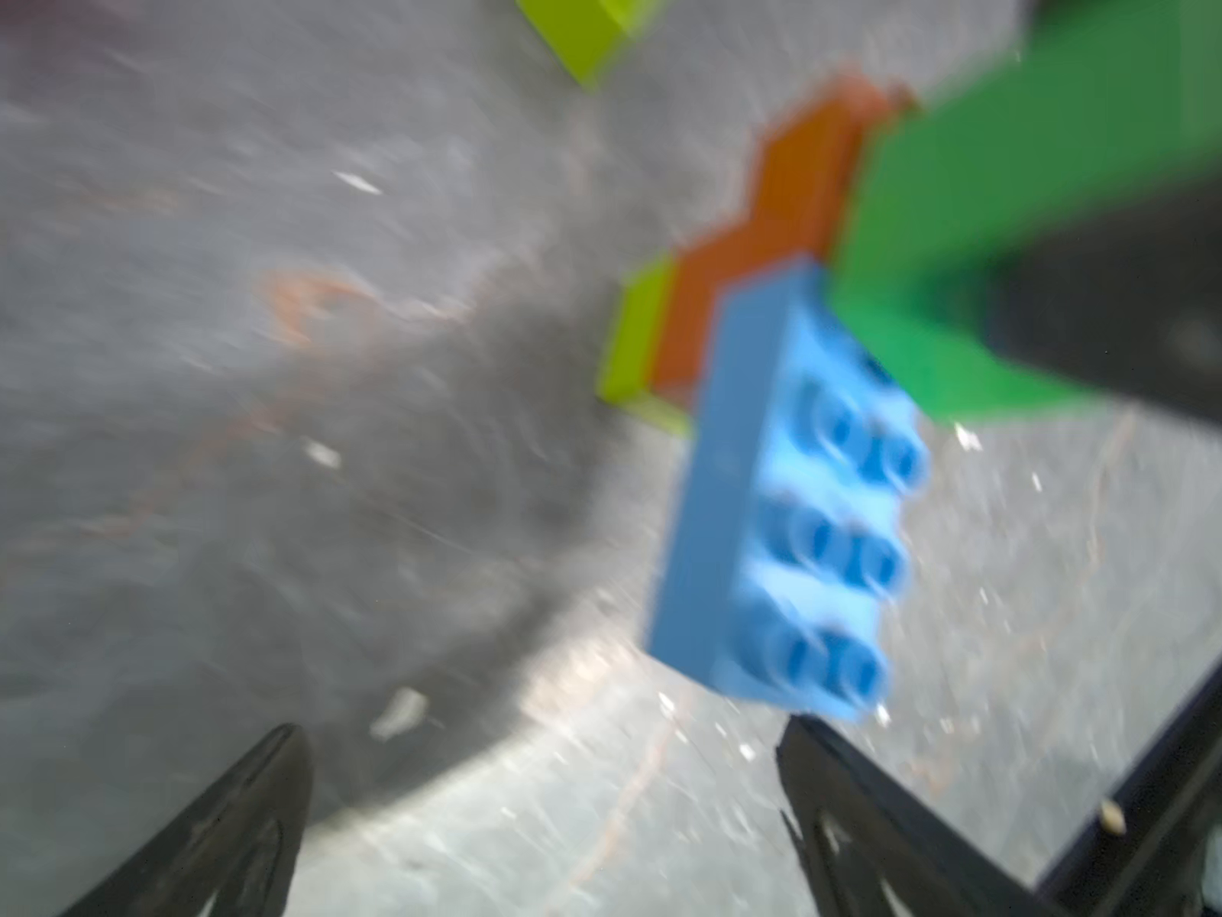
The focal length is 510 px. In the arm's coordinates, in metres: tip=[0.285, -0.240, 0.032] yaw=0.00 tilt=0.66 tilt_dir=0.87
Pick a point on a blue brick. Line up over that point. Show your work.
Blue brick: pixel (789, 508)
Going straight down, the gripper lands at: (489, 695)
Error right in the picture ≈ 0.024 m
Error up in the picture ≈ 0.043 m
Picture right, in the arm's axes = (cos(yaw), sin(yaw)) = (cos(0.00), sin(0.00)) = (1.000, 0.000)
Picture up, in the arm's axes = (-sin(yaw), cos(yaw)) = (0.000, 1.000)
Move = error right * picture right + error up * picture up = 0.024 * (1.000, 0.000) + 0.043 * (0.000, 1.000) = (0.024, 0.043) m
New position = tip + move = (0.285, -0.240) + (0.024, 0.043) = (0.309, -0.197) m
Distance to move = sqrt(0.024^2 + 0.043^2) = 0.049 m
Lined up already (within 0.02 m)? 0.049 >= 0.02, so no
